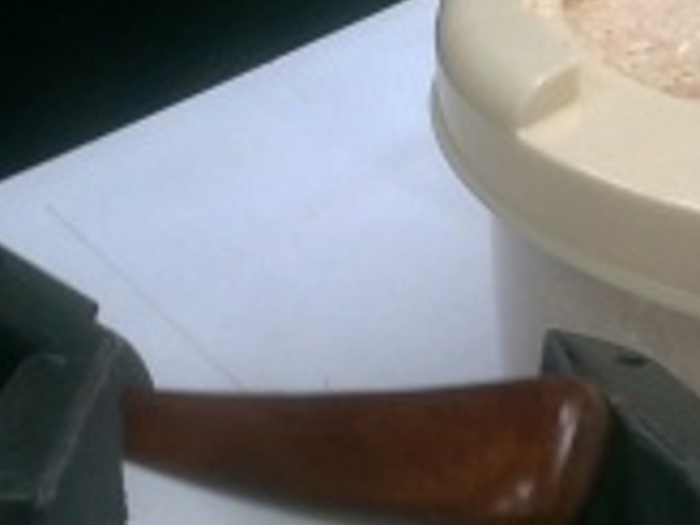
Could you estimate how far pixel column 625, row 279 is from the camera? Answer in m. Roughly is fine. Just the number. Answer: 0.15
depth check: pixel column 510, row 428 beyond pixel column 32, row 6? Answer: No
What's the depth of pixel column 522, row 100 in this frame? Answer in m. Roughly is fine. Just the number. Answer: 0.17
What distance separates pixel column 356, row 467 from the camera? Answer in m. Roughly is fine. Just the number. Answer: 0.09
